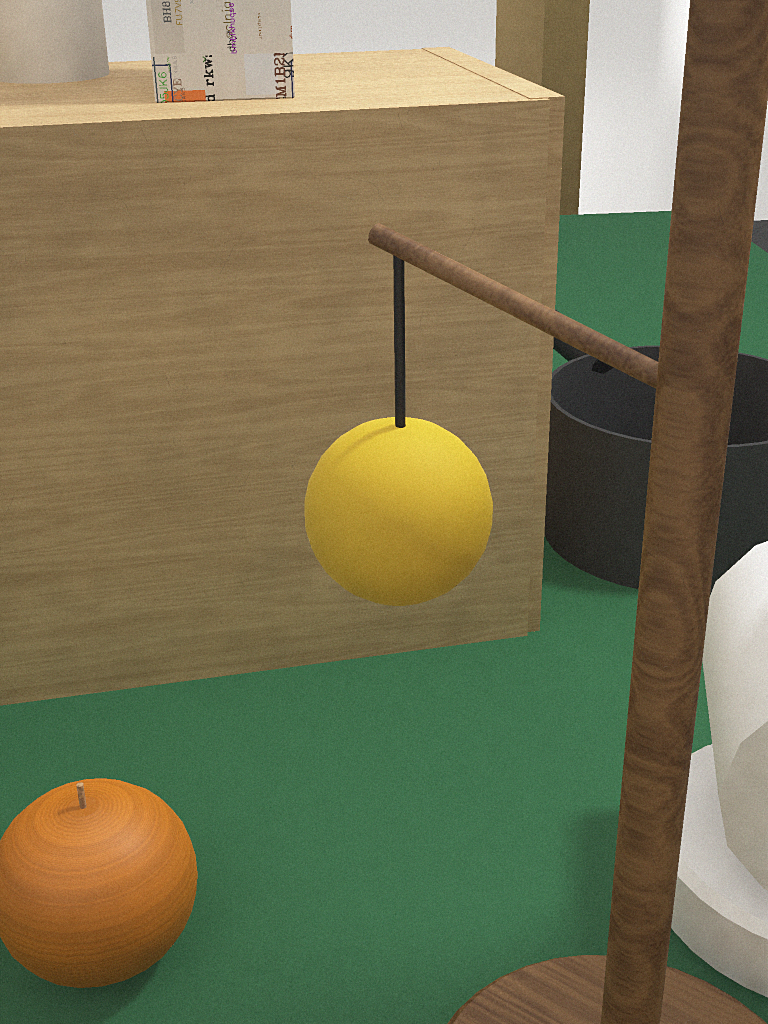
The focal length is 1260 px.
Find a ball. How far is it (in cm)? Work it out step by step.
Pixel: (398, 511)
Edge pixels: (304, 511), (492, 511)
Span in the image = 492 - 304 = 188 px
Real span ~ 5.5 cm
Distance = focal length * real span / span in the image = 1260 * 5.5 / 188 = 36.9 cm
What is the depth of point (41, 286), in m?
0.556
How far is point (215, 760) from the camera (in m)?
0.601
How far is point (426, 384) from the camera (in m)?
0.617
